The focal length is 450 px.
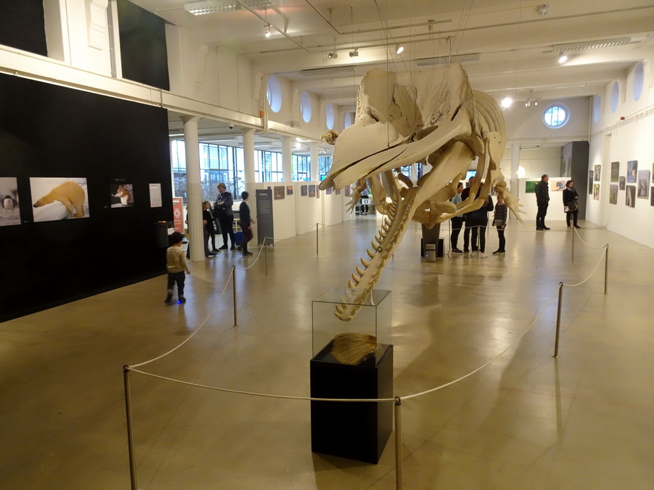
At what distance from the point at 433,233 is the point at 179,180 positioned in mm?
14362

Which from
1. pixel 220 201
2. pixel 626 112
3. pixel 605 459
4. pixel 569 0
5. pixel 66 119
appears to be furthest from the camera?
pixel 626 112

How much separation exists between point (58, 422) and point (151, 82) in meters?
7.82

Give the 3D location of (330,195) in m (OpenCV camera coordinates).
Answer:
(0.16, -2.23, 20.45)

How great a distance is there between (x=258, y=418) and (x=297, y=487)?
983mm

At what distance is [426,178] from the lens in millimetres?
4621

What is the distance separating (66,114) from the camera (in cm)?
760

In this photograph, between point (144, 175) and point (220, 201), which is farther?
point (220, 201)

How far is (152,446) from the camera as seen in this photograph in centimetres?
356

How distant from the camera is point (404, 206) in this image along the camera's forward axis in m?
4.21

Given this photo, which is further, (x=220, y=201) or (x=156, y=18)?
(x=220, y=201)

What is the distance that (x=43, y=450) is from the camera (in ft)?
11.5

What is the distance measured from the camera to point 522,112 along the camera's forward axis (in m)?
21.5

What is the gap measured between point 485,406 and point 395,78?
364 centimetres

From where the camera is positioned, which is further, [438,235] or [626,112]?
[626,112]

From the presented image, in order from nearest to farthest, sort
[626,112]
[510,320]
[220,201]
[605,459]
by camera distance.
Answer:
1. [605,459]
2. [510,320]
3. [220,201]
4. [626,112]

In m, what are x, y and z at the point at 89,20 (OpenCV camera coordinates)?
(-4.06, -3.84, 7.78)

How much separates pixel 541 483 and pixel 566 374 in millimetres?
1981

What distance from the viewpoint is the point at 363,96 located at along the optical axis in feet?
16.2

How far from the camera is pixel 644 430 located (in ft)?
11.9

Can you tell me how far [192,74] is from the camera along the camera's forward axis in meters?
10.8

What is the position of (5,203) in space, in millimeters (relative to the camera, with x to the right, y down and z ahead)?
(-4715, -613, 6664)

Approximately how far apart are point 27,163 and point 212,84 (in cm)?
587
